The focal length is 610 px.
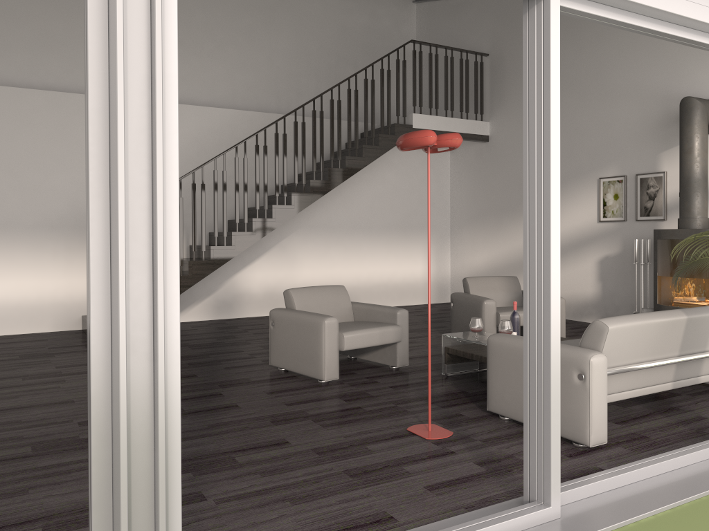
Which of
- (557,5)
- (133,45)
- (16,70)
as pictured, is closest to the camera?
(133,45)

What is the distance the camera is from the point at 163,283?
167 centimetres

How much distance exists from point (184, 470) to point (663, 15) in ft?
10.6

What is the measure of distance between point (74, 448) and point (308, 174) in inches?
236

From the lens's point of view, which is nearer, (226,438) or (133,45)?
(133,45)

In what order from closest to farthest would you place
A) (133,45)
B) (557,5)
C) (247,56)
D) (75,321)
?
(133,45) < (557,5) < (75,321) < (247,56)

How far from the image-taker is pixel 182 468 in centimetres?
314

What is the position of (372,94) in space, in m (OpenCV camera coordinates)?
(0.25, -2.12, 8.79)

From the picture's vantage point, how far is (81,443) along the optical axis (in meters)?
3.52

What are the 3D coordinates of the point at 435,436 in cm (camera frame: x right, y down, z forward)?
(47, 114, 358)

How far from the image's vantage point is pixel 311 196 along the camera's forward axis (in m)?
8.32

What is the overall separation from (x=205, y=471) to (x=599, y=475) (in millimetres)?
1902

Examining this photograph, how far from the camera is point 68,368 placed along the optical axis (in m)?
5.51

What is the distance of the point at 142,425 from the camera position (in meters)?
1.70

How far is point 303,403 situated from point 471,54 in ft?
25.0

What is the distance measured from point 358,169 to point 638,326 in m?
5.61

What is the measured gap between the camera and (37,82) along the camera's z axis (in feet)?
27.7

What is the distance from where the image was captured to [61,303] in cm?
769

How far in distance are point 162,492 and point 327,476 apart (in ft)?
4.87

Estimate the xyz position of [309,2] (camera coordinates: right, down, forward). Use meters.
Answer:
(-0.77, -4.09, 10.47)

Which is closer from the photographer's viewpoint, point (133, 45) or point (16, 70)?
point (133, 45)

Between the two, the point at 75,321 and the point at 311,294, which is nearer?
the point at 311,294

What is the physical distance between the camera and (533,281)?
2.56 metres
